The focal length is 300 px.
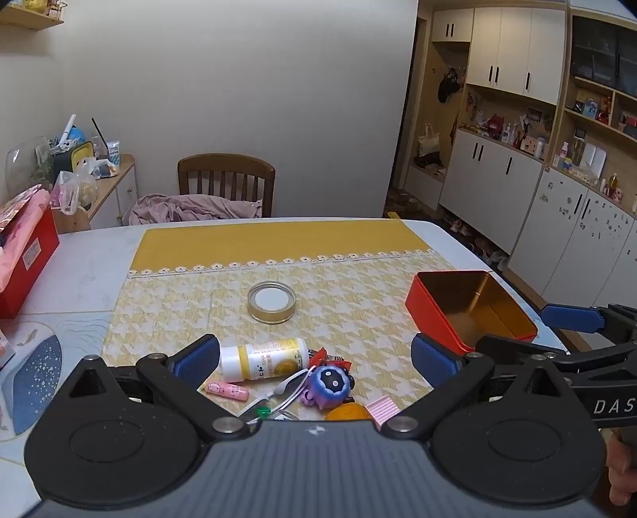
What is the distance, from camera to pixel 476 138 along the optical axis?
7.101 feet

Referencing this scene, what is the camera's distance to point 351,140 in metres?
1.365

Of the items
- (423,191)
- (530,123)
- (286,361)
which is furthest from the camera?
(423,191)

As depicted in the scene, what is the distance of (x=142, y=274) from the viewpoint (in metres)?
0.493

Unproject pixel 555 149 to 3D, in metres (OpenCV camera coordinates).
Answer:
(1.737, -0.842, 1.514)

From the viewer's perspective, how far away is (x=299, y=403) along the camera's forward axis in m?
0.333

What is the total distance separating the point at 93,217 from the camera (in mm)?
641

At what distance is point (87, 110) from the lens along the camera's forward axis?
2.786 ft

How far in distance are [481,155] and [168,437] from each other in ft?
8.952

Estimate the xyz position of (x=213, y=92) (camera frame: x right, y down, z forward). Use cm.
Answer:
(-42.4, -72.0, 103.9)

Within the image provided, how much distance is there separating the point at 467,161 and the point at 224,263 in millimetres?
2521

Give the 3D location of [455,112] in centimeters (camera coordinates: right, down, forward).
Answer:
(148.3, -162.2, 262.8)

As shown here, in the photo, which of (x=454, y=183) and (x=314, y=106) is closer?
(x=314, y=106)

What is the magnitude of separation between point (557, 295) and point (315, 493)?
2315 mm

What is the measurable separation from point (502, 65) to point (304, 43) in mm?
1833

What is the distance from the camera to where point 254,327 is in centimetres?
43.1

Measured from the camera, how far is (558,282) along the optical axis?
1581mm

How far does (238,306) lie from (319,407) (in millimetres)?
219

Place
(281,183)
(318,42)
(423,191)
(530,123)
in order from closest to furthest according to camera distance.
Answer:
(318,42), (281,183), (530,123), (423,191)

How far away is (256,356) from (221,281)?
0.216 m

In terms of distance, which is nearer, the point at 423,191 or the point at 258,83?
the point at 258,83

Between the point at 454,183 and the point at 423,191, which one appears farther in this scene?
the point at 423,191

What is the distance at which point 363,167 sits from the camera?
1.464 m
